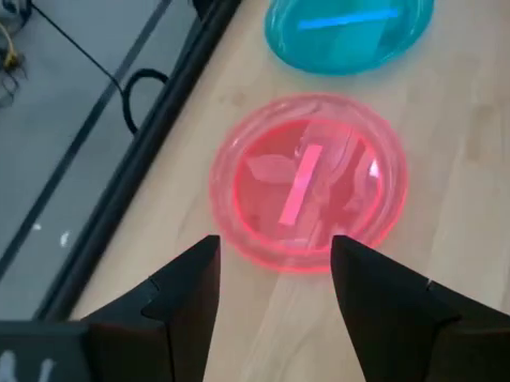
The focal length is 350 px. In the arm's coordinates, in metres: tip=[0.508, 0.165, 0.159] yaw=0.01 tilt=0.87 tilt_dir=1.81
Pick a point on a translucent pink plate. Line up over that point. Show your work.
Translucent pink plate: at (308, 183)
Where the gripper would land: (319, 322)
Error right in the picture ≈ 0.002 m
Error up in the picture ≈ 0.106 m
Picture right, in the arm's axes = (cos(yaw), sin(yaw)) = (cos(0.01), sin(0.01)) = (1.000, 0.010)
Picture up, in the arm's axes = (-sin(yaw), cos(yaw)) = (-0.010, 1.000)
Move = error right · picture right + error up · picture up = 0.002 · (1.000, 0.010) + 0.106 · (-0.010, 1.000) = (0.001, 0.106) m
Target = tip + move = (0.508, 0.165) + (0.001, 0.106) = (0.509, 0.271) m
Distance to move = √(0.001² + 0.106²) = 0.106 m
Lined up to begin with (within 0.02 m)? 0.106 ≥ 0.02, so no
